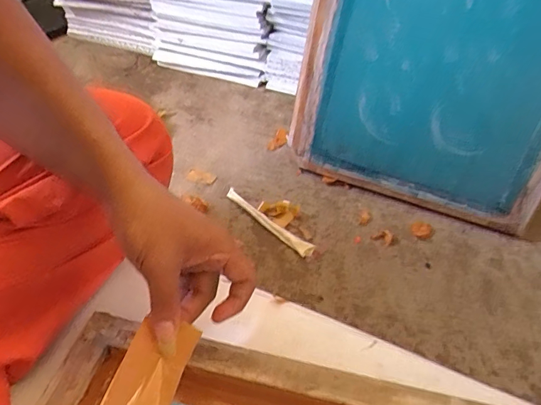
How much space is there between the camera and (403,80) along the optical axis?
1.860ft

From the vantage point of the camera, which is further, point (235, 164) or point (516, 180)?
point (235, 164)

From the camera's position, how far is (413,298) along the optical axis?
0.520 m

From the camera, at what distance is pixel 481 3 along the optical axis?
18.90 inches

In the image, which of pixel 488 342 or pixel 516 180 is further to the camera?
pixel 516 180

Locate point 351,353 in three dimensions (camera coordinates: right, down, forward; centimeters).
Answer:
(8.0, 15.0, 40.0)

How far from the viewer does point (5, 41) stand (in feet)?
1.040

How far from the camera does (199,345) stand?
0.362 meters

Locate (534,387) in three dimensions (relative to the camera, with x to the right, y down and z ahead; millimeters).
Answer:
(288, 203, 443)

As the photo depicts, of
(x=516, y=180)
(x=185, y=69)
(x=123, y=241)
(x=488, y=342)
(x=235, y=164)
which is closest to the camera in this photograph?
(x=123, y=241)

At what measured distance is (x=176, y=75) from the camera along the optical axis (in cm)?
90.9

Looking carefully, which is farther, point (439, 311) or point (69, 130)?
point (439, 311)

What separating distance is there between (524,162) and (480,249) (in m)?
0.131

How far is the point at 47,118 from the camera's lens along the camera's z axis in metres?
0.315

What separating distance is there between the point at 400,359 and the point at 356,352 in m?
0.043

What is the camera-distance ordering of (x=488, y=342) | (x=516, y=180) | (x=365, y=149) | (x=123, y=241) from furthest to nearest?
(x=365, y=149) > (x=516, y=180) > (x=488, y=342) > (x=123, y=241)

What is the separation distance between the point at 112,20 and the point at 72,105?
2.459ft

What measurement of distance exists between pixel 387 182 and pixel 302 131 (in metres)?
0.156

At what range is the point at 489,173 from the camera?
56.2 cm

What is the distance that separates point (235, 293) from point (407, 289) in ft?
0.937

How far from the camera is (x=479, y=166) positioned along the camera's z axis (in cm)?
56.5

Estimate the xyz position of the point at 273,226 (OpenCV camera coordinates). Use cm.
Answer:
(0.5, 3.4, 59.2)

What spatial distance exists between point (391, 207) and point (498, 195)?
147 mm
